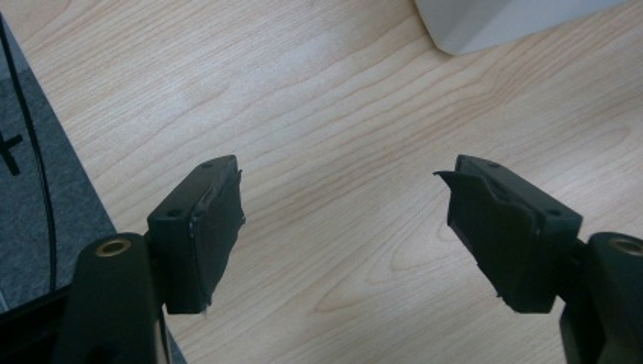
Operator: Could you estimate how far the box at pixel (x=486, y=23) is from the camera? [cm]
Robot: 14.7
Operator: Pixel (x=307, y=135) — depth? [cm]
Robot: 18.2
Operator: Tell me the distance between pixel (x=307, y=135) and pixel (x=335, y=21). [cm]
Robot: 6.8
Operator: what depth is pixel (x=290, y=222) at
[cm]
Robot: 17.8
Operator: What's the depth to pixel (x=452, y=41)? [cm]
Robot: 16.9
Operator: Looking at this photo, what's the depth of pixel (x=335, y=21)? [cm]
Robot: 18.8
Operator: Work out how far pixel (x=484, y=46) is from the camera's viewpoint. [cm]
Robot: 17.7
